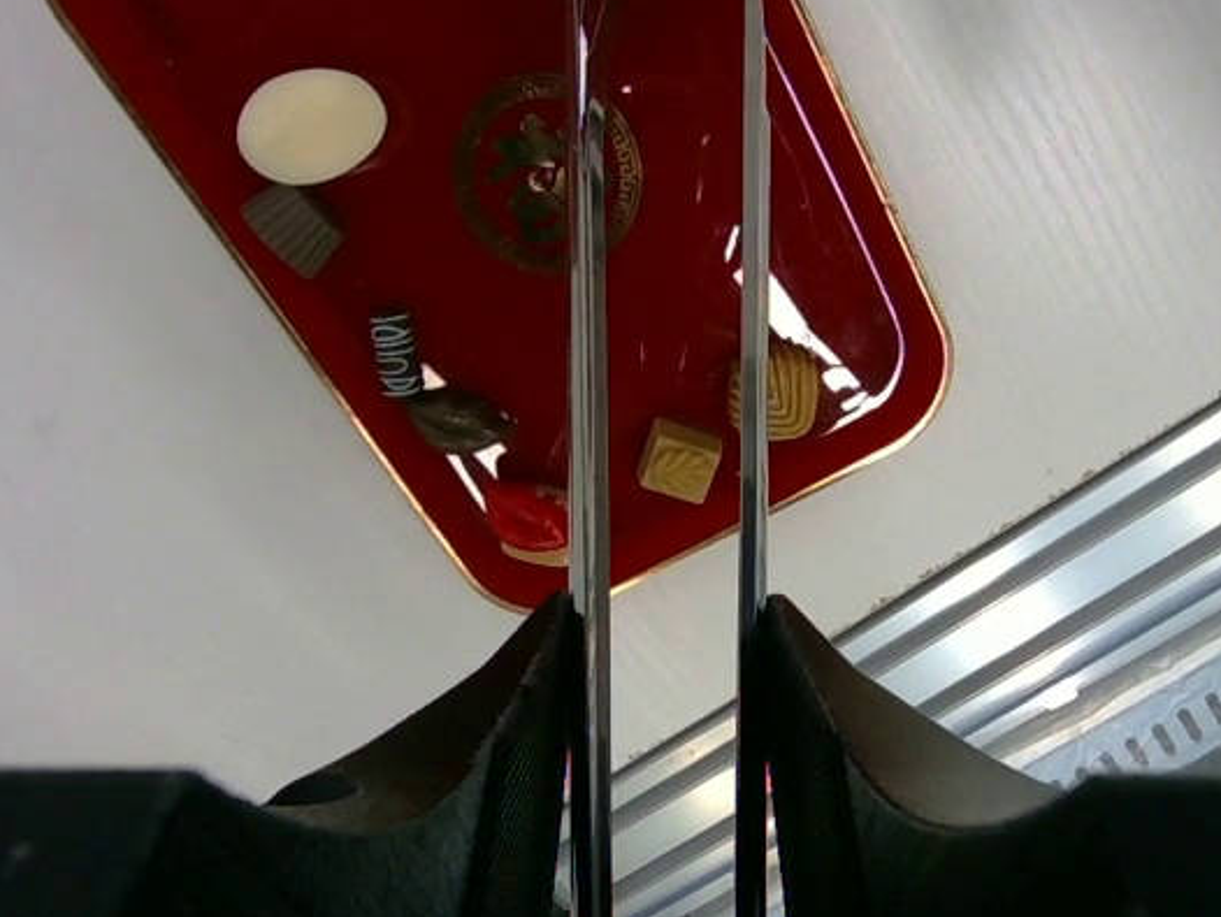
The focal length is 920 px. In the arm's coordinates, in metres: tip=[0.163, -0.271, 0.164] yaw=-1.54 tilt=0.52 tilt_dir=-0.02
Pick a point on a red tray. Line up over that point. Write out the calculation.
Red tray: pixel (456, 26)
Where the gripper would land: (657, 398)
Offset right in the image ≈ -0.055 m
Offset up in the image ≈ 0.106 m
Image right, in the arm's axes = (cos(yaw), sin(yaw)) = (cos(-1.54), sin(-1.54)) = (0.031, -1.000)
Image up, in the arm's axes = (-sin(yaw), cos(yaw)) = (1.000, 0.031)
Move = offset right × image right + offset up × image up = -0.055 × (0.031, -1.000) + 0.106 × (1.000, 0.031) = (0.104, 0.058) m
New position = tip + move = (0.163, -0.271) + (0.104, 0.058) = (0.267, -0.213) m
Distance to move = √(0.104² + 0.058²) = 0.119 m
Lined up to begin with (within 0.02 m)? 0.119 ≥ 0.02, so no
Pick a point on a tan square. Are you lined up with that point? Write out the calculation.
Tan square: pixel (681, 456)
Where the gripper would land: (657, 398)
Offset right in the image ≈ 0.007 m
Offset up in the image ≈ -0.015 m
Image right, in the arm's axes = (cos(yaw), sin(yaw)) = (cos(-1.54), sin(-1.54)) = (0.031, -1.000)
Image up, in the arm's axes = (-sin(yaw), cos(yaw)) = (1.000, 0.031)
Move = offset right × image right + offset up × image up = 0.007 × (0.031, -1.000) + (-0.015) × (1.000, 0.031) = (-0.015, -0.007) m
New position = tip + move = (0.163, -0.271) + (-0.015, -0.007) = (0.148, -0.278) m
Distance to move = √((-0.015)² + (-0.007)²) = 0.017 m
Lined up (within 0.02 m)? 0.017 < 0.02, so yes
